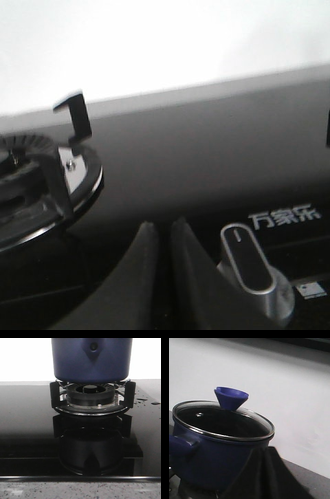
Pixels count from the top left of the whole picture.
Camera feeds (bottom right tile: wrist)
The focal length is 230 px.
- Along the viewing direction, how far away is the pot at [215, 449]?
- Looks like 32.2 cm.
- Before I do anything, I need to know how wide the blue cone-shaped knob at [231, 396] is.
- Approximately 5.0 cm.
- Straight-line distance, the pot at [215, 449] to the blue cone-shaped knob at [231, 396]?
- I'd say 9.3 cm.
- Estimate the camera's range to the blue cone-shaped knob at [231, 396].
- Depth: 37.4 cm.
